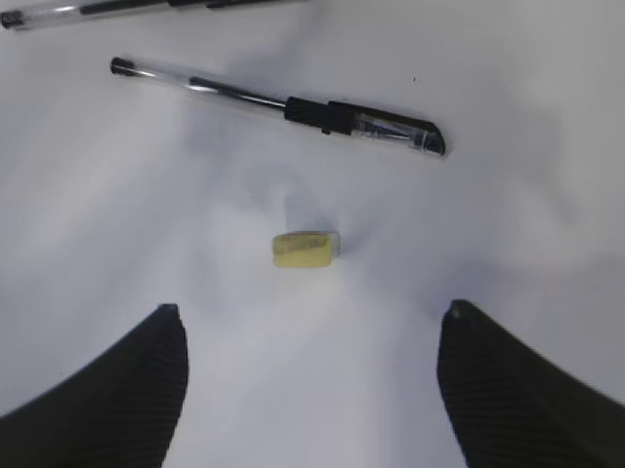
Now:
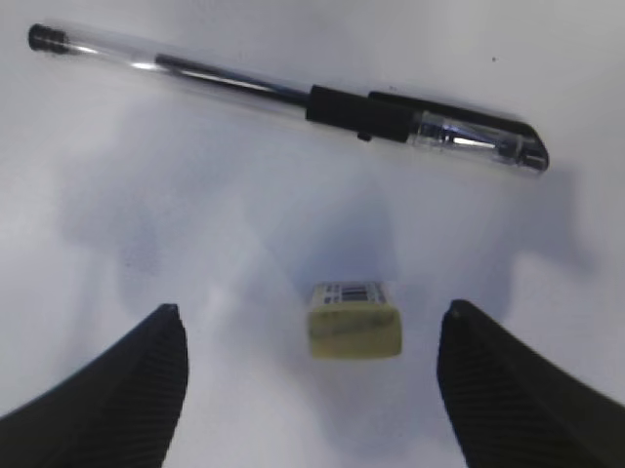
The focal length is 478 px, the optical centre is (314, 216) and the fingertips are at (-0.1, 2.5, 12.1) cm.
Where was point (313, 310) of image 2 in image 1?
[277, 235]
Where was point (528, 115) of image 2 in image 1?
[434, 116]
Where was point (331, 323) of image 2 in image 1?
[287, 243]
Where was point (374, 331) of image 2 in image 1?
[314, 249]
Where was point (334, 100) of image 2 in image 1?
[302, 107]
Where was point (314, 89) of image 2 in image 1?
[290, 99]
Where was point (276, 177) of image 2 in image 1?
[265, 159]
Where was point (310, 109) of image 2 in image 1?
[286, 112]
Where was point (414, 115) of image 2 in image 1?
[354, 116]
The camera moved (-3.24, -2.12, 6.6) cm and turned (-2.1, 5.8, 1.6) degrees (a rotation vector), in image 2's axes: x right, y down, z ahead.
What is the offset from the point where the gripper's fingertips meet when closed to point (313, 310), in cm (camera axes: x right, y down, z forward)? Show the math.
Match in image 1: (277, 235)
Lens distortion: small
Without the rotation = (277, 235) rotated by (2.1, -5.8, -1.6) degrees = (228, 219)
Shift in y = 219 − 310 = -91 px
Pixels from centre = 219 − 216 = 3 px
Depth = (focal length × move down − pixels from centre × move ahead) ÷ shift = (478 × (-2.12) − 3 × 6.6) ÷ (-91) = (-1013.36 − 19.8) ÷ (-91) = -1033.16 ÷ (-91) = 11.4 cm
Right of the camera = (x − centre x) × depth ÷ focal length = (313 − 314) × 11.4 ÷ 478 = 0.0 cm
Down from the camera = (y − centre y) × depth ÷ focal length = (310 − 216) × 11.4 ÷ 478 = 2.2 cm
From the fingertips = (right, down, depth) − fingertips = (0.0, 2.2, 11.4) − (-0.1, 2.5, 12.1) = (0.1, -0.3, -0.7) cm
Would the fingertips close on that exact spot? yes
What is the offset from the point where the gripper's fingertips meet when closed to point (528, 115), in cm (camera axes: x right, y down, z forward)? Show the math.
Match in image 1: (434, 116)
Lens distortion: small
Without the rotation = (434, 116) rotated by (2.1, -5.8, -1.6) degrees = (381, 97)
Shift in x = 381 − 528 = -147 px
Pixels from centre = 381 − 314 = 67 px
Depth = (focal length × move right − pixels from centre × move ahead) ÷ shift = (478 × (-3.24) − 67 × 6.6) ÷ (-147) = (-1548.72 − 442.2) ÷ (-147) = -1990.92 ÷ (-147) = 13.5 cm
Right of the camera = (x − centre x) × depth ÷ focal length = (528 − 314) × 13.5 ÷ 478 = 6.0 cm
Down from the camera = (y − centre y) × depth ÷ focal length = (115 − 216) × 13.5 ÷ 478 = -2.9 cm
From the fingertips = (right, down, depth) − fingertips = (6.0, -2.9, 13.5) − (-0.1, 2.5, 12.1) = (6.1, -5.4, 1.4) cm
Would the fingertips close on that exact spot? no
